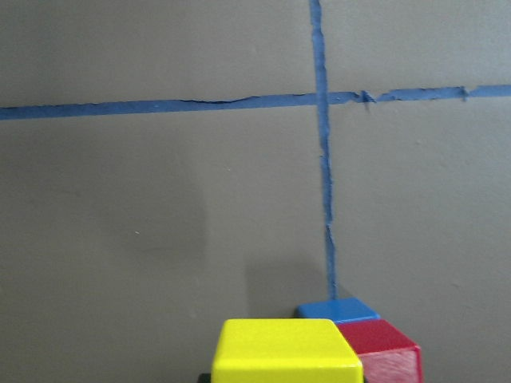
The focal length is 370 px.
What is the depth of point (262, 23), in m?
0.304
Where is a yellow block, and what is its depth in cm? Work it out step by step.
Position in the image: (258, 350)
Edges: (216, 351), (353, 351)
Apparent span = 353 - 216 = 137 px
Real span ~ 5.0 cm
Distance = focal length * real span / apparent span = 370 * 5.0 / 137 = 13.5 cm
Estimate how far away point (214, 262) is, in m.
0.298
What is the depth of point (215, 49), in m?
0.301
